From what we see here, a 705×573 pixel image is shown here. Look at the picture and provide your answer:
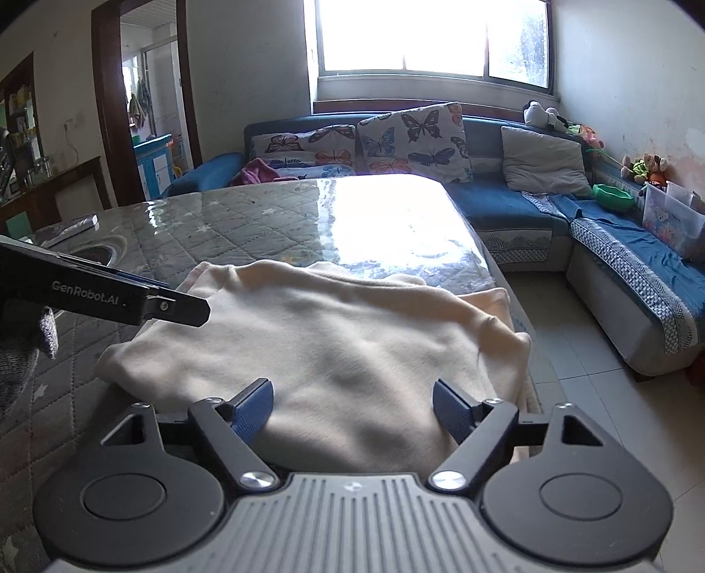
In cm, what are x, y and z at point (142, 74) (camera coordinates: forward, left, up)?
(252.3, 251.4, 275.3)

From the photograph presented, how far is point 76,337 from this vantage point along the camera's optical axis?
236 mm

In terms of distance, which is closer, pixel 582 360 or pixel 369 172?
pixel 582 360

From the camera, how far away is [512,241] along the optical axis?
4.379ft

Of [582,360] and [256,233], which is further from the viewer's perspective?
[582,360]

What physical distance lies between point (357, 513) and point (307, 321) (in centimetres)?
16.7

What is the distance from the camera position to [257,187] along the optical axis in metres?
0.579

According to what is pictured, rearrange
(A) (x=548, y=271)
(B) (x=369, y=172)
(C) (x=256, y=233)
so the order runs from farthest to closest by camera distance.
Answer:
(B) (x=369, y=172) > (A) (x=548, y=271) > (C) (x=256, y=233)

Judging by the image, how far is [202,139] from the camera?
182.2 centimetres

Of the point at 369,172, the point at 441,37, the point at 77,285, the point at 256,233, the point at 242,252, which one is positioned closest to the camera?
the point at 77,285

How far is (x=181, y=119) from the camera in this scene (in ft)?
11.025

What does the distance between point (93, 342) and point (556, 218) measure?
1.640 metres

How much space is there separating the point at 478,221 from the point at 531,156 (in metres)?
0.818

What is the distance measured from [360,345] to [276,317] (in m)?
0.069

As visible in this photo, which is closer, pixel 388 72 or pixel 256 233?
pixel 256 233

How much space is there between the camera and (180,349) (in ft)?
0.628

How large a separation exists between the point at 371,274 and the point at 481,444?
0.788 feet

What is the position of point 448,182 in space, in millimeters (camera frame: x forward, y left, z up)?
(1672, -530, 684)

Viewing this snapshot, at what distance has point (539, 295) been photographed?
4.444ft

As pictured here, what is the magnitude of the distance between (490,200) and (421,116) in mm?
631

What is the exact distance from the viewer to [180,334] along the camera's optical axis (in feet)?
0.662

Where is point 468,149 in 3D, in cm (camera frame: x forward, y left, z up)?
(171.9, -69.3, 94.0)

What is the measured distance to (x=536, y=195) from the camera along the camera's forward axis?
1.532 metres
